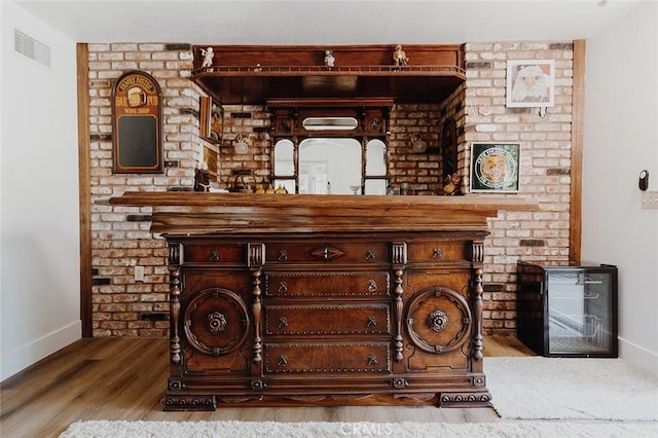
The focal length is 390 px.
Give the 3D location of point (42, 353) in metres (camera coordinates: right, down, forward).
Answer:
(-2.18, 1.02, 2.97)

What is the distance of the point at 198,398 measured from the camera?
7.12 ft

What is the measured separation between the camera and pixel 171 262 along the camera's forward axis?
2.13 m

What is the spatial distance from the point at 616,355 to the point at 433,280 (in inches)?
75.0

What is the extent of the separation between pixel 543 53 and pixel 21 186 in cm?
431

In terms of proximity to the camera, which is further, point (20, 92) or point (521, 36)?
point (521, 36)

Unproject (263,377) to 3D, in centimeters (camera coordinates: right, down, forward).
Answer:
(-36, 89, 217)

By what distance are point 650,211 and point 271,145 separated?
3206 mm

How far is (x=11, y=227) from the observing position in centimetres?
272

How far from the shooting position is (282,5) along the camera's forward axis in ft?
9.34

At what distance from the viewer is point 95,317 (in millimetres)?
3475

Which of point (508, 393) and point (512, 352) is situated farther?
point (512, 352)

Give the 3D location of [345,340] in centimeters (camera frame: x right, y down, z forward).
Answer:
(10, 69, 220)

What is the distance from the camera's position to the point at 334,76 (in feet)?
11.3

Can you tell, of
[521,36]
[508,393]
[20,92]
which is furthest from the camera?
[521,36]

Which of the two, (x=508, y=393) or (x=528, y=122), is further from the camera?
(x=528, y=122)

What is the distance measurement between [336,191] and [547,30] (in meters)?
2.31

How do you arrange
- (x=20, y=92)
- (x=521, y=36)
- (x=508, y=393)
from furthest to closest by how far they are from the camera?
(x=521, y=36) > (x=20, y=92) > (x=508, y=393)

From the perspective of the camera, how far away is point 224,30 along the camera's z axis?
3.20m

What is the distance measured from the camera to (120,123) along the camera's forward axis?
3410 mm

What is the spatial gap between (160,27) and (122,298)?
2.33 m

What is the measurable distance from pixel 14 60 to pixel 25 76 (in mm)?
123

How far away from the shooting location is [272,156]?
405 cm
